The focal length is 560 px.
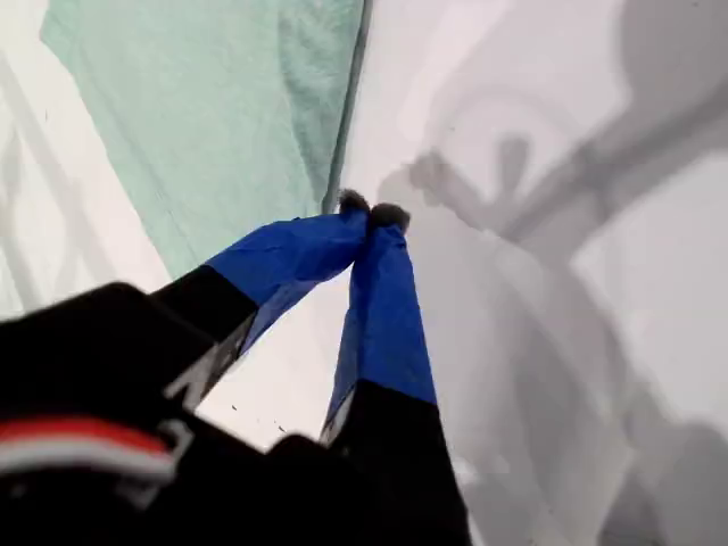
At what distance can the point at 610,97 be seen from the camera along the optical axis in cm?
13.9

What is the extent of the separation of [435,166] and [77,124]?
309 millimetres

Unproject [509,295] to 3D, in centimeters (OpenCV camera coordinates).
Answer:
(4.5, 0.7, 17.1)

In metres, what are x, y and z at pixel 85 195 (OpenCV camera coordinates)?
(-0.196, -0.056, 0.401)

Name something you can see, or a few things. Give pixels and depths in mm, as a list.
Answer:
- shirt (216, 101): 254 mm

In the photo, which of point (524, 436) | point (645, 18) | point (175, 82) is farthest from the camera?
point (175, 82)

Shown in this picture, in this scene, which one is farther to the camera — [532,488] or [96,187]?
[96,187]

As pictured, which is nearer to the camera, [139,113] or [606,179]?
[606,179]

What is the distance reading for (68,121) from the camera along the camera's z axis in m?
0.40

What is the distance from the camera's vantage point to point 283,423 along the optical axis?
0.27 meters

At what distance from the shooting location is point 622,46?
0.441 feet

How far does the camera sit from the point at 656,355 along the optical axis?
0.14 m

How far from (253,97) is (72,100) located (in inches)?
8.70

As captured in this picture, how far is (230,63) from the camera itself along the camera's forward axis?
0.24m

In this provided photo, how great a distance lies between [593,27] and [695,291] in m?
0.07

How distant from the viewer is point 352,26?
0.18 m

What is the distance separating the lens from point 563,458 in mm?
168

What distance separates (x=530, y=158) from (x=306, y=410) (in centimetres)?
15.3
